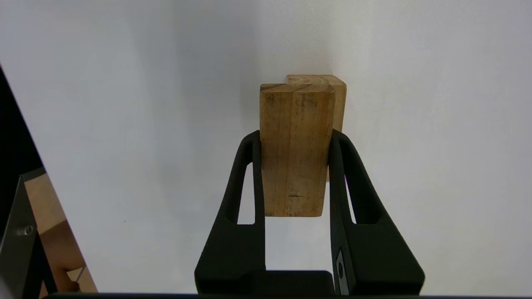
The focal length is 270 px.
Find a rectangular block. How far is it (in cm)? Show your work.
Pixel: (296, 104)
Edges: (261, 150), (328, 150)
Size in the image = 328 - 261 = 67 px
Actual size ~ 3.3 cm
Depth = focal length * actual size / size in the image = 270 * 3.3 / 67 = 13.3 cm
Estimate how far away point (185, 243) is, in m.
0.212
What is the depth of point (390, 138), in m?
0.189
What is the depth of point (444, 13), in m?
0.159
